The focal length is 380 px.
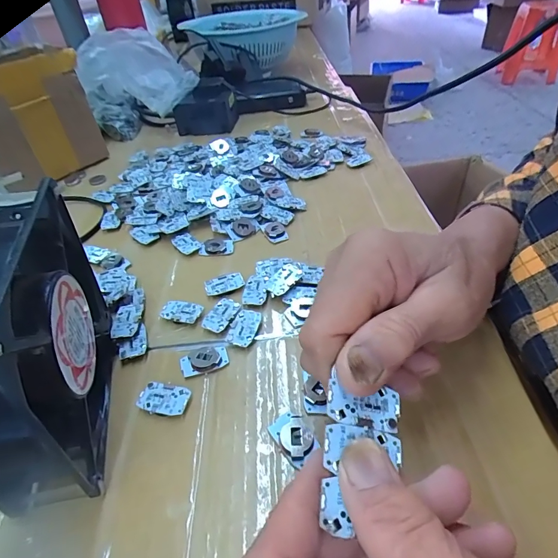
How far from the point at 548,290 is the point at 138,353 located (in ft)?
0.812

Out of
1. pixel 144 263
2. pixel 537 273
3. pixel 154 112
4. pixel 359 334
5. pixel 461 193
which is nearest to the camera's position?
pixel 359 334

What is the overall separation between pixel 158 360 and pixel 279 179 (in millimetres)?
231

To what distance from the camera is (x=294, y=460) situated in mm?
193

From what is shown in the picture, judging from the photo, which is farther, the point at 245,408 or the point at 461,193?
the point at 461,193

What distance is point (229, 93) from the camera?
20.70 inches

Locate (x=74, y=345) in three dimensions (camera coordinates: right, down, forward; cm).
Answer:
(-10.0, 3.3, 18.6)

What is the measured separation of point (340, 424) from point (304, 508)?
0.105 feet

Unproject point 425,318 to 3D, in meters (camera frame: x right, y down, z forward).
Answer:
(0.061, 0.016, 0.157)

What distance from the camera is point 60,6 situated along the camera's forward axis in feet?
1.707

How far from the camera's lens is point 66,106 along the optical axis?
1.400 feet

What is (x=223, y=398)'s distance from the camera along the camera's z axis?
0.739ft

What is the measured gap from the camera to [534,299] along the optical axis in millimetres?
212

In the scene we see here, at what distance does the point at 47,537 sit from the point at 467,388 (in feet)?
0.733

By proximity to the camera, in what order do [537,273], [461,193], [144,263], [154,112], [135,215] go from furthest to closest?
[461,193] → [154,112] → [135,215] → [144,263] → [537,273]

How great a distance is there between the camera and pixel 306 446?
0.195m

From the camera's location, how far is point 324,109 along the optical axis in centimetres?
57.1

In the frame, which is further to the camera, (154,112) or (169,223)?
(154,112)

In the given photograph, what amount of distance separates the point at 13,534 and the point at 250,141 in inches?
16.98

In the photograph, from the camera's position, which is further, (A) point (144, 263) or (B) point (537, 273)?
(A) point (144, 263)

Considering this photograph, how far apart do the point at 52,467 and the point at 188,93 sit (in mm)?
475

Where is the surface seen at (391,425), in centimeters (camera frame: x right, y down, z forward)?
(4.4, 5.7, 14.8)

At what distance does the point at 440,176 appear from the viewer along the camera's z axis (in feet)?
2.398
